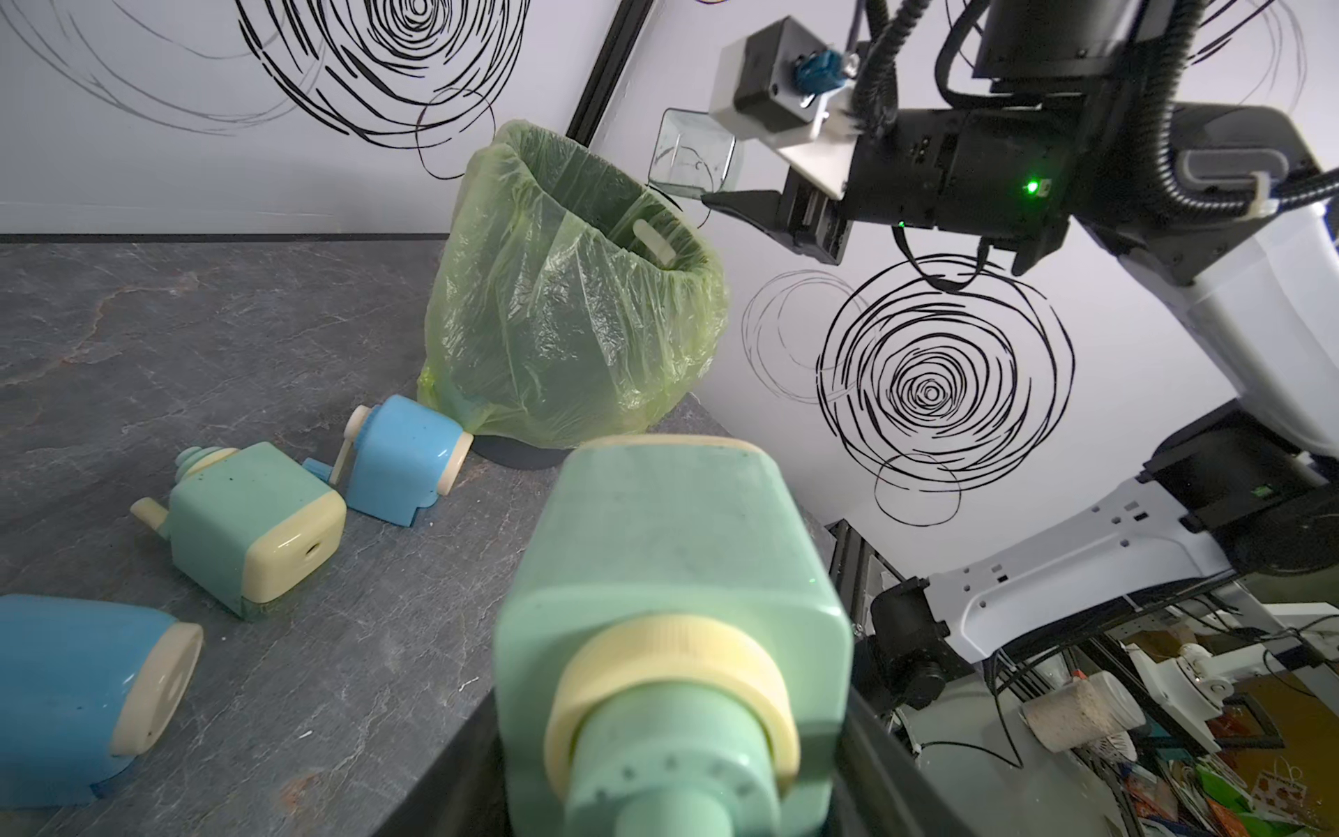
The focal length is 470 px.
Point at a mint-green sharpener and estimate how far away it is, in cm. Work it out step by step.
Pixel: (671, 637)
Endpoints: (494, 636), (851, 636)
Apparent size = 851 - 494 = 357 px
Actual size ~ 5.3 cm
Depth = focal length * actual size / apparent size = 470 * 5.3 / 357 = 7.0 cm
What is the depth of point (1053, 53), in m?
0.206
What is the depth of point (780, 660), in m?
0.070
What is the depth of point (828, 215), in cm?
28.3
